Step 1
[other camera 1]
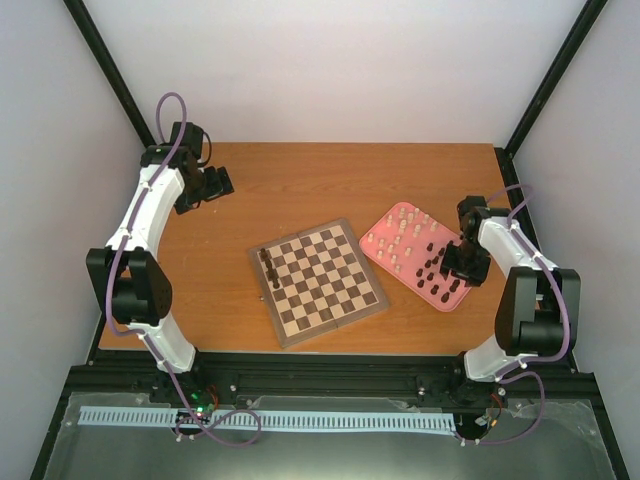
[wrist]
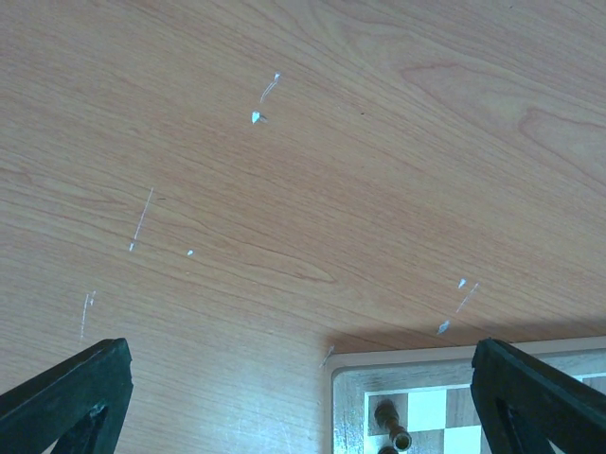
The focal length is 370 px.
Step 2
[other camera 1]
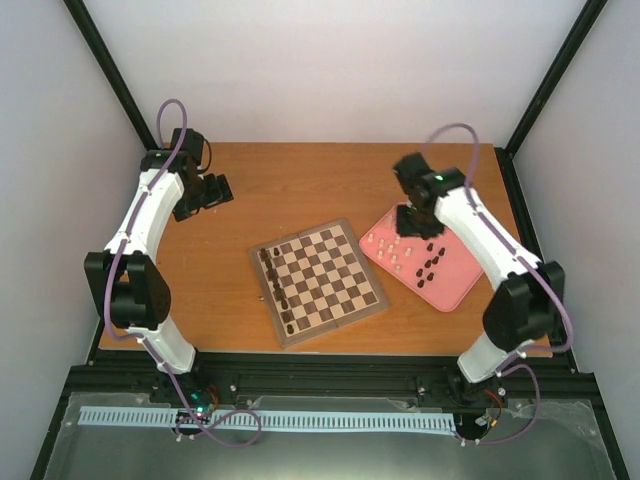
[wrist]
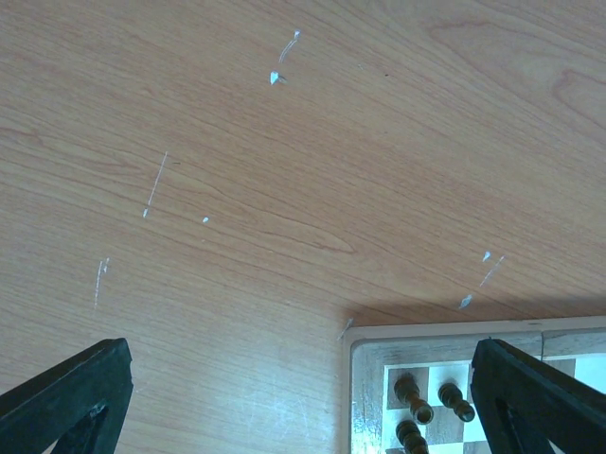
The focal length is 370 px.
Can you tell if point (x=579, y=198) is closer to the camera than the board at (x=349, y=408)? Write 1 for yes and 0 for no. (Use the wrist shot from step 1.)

0

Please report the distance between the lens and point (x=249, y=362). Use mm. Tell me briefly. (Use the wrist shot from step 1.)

I'd estimate 274 mm.

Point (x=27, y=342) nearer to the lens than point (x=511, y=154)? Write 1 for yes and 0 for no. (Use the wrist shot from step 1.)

1

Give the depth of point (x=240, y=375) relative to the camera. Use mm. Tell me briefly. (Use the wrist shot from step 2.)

About 269 mm.

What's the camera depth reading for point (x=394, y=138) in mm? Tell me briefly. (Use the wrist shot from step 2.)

That's 264 mm.

